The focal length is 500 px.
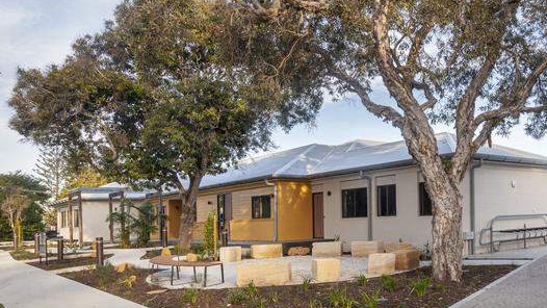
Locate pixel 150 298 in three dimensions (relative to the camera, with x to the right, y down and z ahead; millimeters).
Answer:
(-2408, 2815, 9685)

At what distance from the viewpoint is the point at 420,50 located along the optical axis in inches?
478

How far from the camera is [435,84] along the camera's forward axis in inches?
471

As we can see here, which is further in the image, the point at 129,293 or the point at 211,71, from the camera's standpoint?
the point at 211,71

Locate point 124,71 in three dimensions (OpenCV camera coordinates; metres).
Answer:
(-5.96, -3.30, 20.05)

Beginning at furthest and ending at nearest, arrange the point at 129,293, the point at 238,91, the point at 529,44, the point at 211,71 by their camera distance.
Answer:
the point at 211,71, the point at 238,91, the point at 529,44, the point at 129,293

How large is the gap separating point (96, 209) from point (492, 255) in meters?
27.5

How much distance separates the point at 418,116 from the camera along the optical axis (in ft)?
34.7

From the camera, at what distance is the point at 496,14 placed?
10.7 m

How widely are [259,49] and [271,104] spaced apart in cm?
151

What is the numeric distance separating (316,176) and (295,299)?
36.9ft

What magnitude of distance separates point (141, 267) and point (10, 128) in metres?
10.1

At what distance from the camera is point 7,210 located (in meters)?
33.3

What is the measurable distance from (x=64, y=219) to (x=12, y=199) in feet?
25.0

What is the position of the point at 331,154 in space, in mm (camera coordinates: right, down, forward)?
(2658, 28, 23067)

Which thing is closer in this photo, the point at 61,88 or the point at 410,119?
the point at 410,119

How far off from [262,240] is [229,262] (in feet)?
19.8

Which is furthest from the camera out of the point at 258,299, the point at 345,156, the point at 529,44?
the point at 345,156

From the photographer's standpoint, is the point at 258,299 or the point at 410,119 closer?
the point at 258,299

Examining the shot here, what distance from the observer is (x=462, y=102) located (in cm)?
1098

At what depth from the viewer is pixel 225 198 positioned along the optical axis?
24.9 meters

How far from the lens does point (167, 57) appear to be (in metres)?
16.1

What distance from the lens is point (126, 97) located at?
19.4 metres
